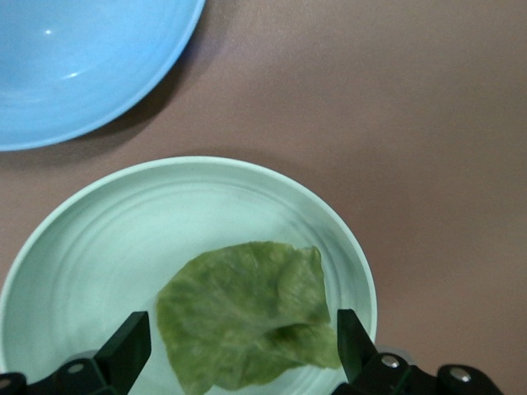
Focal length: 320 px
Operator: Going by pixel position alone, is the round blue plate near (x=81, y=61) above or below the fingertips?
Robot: above
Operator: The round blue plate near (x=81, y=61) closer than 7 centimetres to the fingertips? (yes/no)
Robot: no
